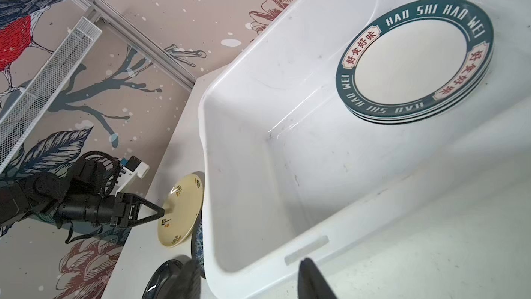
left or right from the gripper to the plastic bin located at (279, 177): right
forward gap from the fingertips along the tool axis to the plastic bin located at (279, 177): 27.8 cm
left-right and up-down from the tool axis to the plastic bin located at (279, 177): 5.5 cm to the right; 17.4 cm down
